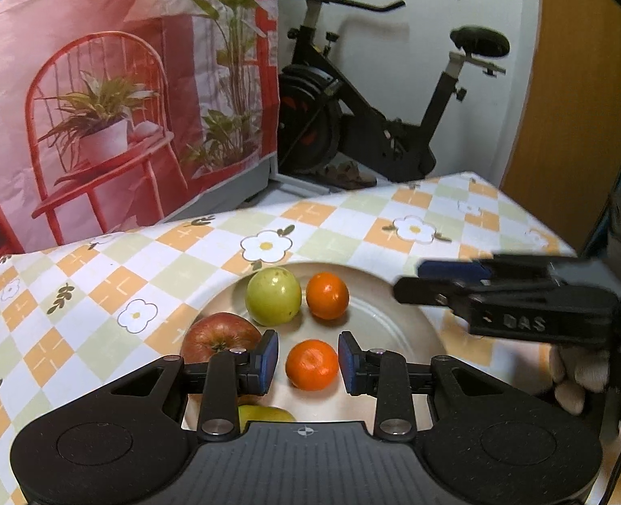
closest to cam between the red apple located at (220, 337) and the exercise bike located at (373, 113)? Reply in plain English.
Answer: It's the red apple.
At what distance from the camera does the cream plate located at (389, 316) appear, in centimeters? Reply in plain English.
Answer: 25 cm or so.
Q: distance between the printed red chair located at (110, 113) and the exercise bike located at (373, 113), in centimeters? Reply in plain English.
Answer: Best guess: 80 cm.
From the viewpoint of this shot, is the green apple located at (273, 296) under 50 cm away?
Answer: Yep
